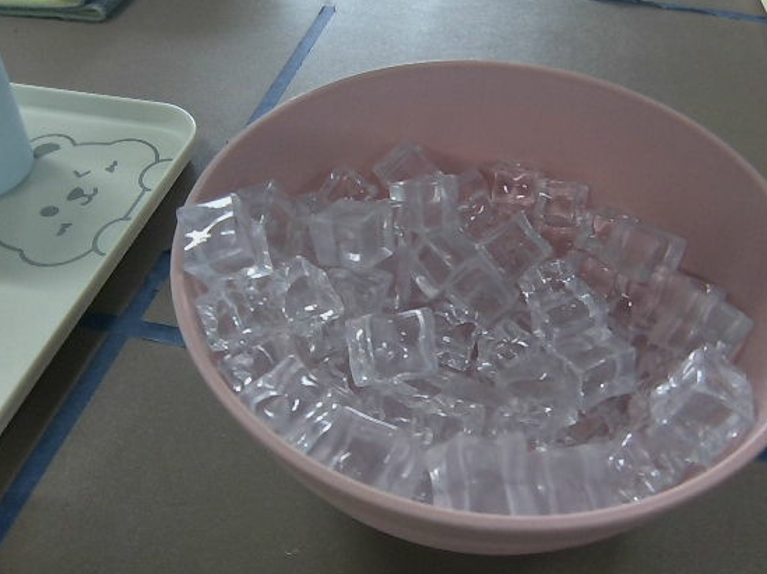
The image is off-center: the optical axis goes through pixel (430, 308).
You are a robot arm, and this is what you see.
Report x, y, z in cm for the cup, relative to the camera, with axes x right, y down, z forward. (-22.0, -8.5, 33.5)
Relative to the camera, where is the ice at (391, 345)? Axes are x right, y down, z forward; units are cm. (-1.3, 1.2, 21.4)
